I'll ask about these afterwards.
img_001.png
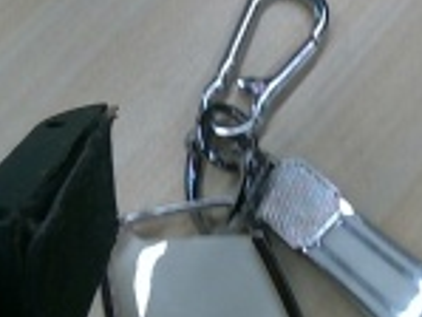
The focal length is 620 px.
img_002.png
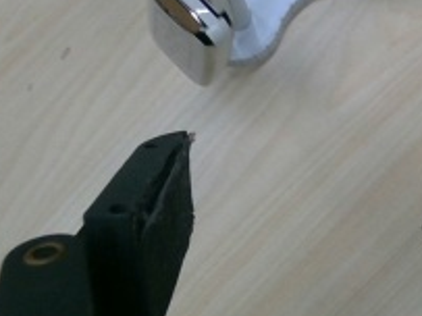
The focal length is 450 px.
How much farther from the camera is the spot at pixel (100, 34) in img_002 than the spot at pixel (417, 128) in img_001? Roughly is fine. 7 in
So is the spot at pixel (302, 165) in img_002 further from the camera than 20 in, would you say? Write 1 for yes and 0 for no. 0
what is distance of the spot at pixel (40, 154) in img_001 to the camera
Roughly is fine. approximately 3 in
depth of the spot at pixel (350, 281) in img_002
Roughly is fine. approximately 11 in
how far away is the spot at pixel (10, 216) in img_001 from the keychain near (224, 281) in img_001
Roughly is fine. approximately 3 in
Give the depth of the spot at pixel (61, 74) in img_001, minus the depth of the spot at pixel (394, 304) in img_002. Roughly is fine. -4 in
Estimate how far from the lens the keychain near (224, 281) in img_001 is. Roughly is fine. approximately 5 in
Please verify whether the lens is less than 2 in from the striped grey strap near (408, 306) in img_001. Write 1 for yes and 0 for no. 0
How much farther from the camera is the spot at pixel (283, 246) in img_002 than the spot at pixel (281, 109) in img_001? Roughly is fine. 5 in
